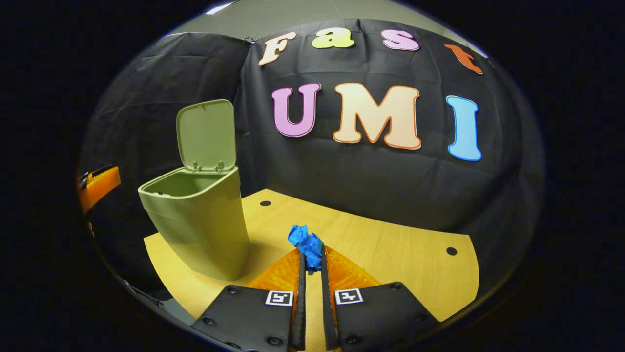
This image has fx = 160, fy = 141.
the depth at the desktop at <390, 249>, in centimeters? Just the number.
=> 39.2
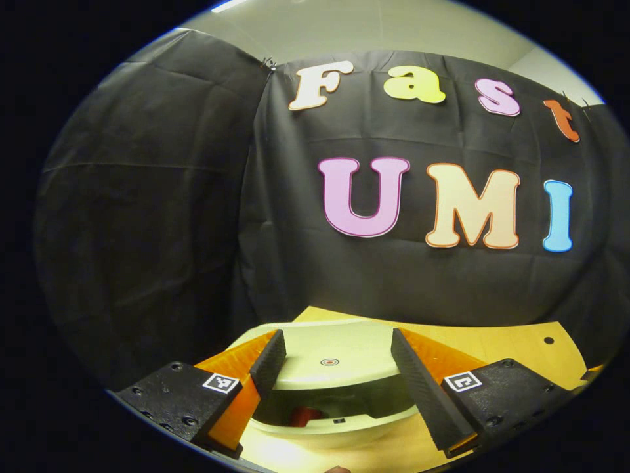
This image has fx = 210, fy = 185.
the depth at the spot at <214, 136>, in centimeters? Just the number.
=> 58.0
